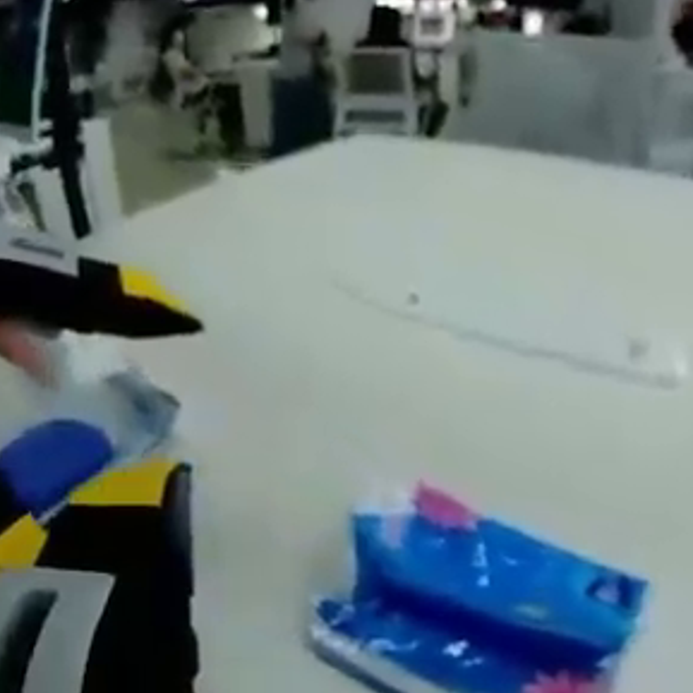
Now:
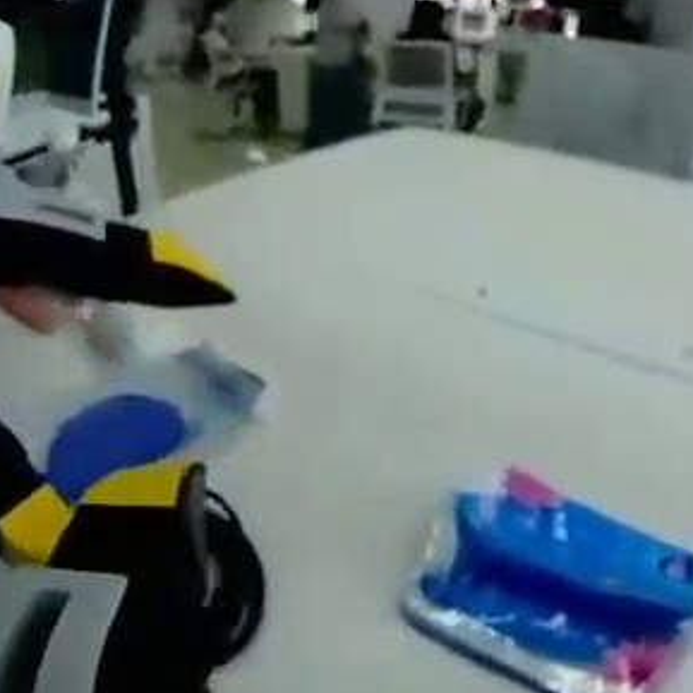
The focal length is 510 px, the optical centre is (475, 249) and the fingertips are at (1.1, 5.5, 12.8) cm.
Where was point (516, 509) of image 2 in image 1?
[427, 530]
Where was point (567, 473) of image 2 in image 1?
[494, 488]
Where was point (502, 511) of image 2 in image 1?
[411, 534]
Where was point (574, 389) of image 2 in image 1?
[508, 396]
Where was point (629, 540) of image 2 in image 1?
[554, 562]
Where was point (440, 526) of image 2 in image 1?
[345, 548]
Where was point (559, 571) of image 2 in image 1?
[467, 601]
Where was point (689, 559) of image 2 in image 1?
[623, 581]
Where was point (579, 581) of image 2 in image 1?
[488, 612]
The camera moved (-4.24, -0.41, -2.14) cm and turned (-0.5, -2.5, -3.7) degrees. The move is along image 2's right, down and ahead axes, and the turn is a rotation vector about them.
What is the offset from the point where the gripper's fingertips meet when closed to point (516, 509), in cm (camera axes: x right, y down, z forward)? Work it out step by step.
Same point in image 1: (427, 530)
Lens distortion: too large to triangulate
Estimated depth ≈ 23.5 cm
Right of the camera ≈ 2.1 cm
Down from the camera ≈ 13.2 cm
Offset = (right, down, depth) − fingertips = (2.1, 13.2, 23.5) − (1.1, 5.5, 12.8) = (1.0, 7.7, 10.7) cm
Between the fingers? no
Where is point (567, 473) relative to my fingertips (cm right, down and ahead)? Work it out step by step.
Same point in image 1: (494, 488)
Lens distortion: too large to triangulate
Estimated depth ≈ 28.5 cm
Right of the camera ≈ 5.5 cm
Down from the camera ≈ 13.6 cm
Offset = (right, down, depth) − fingertips = (5.5, 13.6, 28.5) − (1.1, 5.5, 12.8) = (4.4, 8.1, 15.7) cm
Between the fingers? no
